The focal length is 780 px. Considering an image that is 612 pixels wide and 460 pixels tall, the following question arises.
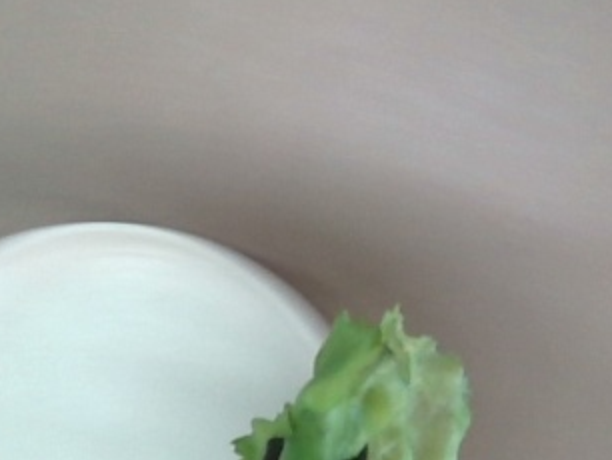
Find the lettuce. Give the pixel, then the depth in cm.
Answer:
(363, 429), 15.1 cm

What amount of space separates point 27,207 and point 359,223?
135 mm

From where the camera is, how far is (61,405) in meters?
0.325

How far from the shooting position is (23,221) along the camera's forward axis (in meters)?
0.326

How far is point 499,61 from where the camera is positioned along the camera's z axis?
30.1 cm

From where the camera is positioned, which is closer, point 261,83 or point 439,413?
point 439,413

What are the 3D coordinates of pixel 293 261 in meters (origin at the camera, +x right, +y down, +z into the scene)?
(-0.005, 0.012, 0.317)

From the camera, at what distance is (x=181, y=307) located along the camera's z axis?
313mm

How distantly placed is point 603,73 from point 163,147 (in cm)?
17.9

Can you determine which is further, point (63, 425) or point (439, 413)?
point (63, 425)

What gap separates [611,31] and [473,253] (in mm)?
104

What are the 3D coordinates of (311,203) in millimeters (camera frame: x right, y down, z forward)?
(3, -11, 314)

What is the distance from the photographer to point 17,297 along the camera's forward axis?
0.313 metres

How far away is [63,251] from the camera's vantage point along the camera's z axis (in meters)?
0.303

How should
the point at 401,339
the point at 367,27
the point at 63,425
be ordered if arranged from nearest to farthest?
the point at 401,339 < the point at 367,27 < the point at 63,425

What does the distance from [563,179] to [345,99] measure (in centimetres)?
9.3

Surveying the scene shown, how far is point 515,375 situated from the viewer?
31.2 cm

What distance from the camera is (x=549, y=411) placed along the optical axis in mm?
312
